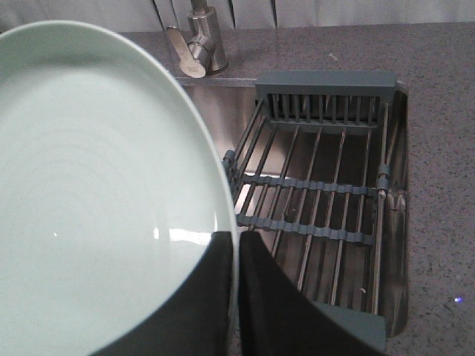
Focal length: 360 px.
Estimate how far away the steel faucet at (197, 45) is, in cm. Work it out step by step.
Physical size: about 9.0 cm
Edges: (188, 14), (206, 74)
Apparent size = sqrt((206 - 188)^2 + (74 - 14)^2) = 63 px
Distance = focal length * physical size / apparent size = 360 * 9.0 / 63 = 51.4 cm
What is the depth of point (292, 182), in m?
0.458
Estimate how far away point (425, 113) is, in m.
0.433
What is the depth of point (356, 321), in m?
0.248
